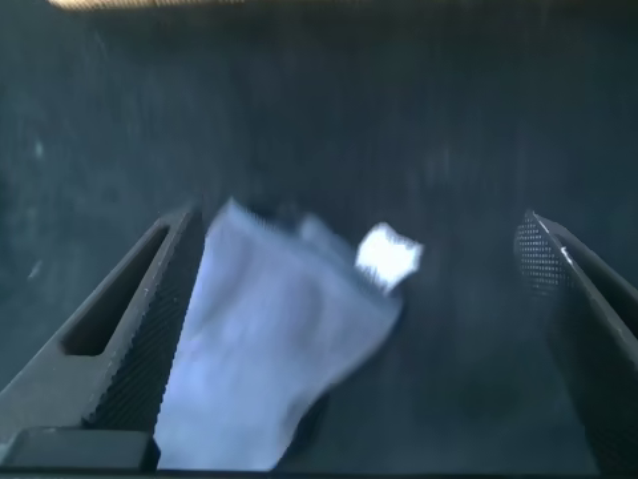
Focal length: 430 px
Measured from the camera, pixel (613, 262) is 21.8 cm away.
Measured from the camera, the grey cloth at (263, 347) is 23.5 cm away.
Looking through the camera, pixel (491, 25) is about 20.6 cm away.
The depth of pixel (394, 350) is 24.6 cm.
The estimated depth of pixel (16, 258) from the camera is 26.4 cm.
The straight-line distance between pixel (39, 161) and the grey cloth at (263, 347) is 16.7 cm.
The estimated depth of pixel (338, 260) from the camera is 22.6 cm.
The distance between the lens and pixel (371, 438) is 25.9 cm.
